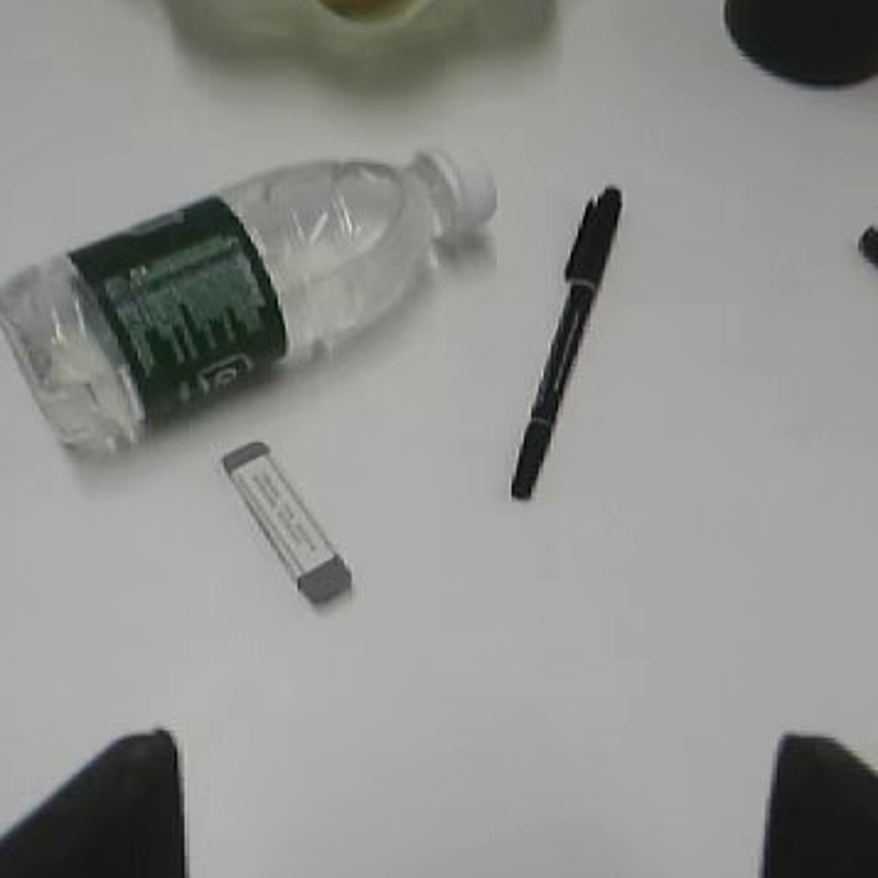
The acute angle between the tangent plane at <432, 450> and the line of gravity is 90 degrees.
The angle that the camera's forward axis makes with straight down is 31 degrees.
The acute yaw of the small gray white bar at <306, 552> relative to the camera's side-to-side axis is 57 degrees.
